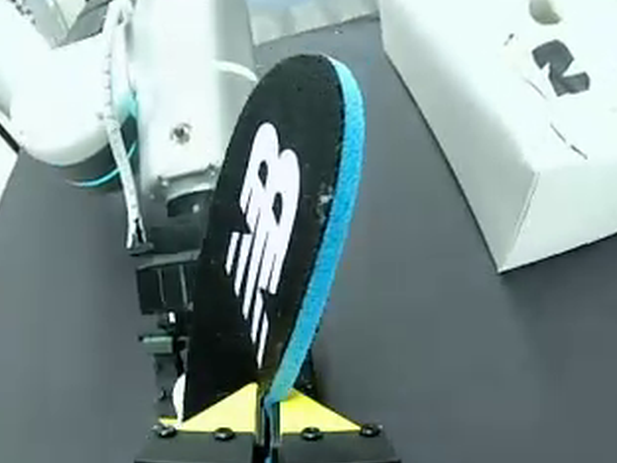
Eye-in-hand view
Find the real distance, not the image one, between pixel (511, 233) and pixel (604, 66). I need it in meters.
0.26 metres.

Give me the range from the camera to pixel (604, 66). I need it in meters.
0.36 metres.

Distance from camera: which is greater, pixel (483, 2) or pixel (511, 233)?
Pixel (483, 2).

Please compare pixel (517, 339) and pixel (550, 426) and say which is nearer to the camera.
Pixel (550, 426).

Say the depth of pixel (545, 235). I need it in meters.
0.30 metres.

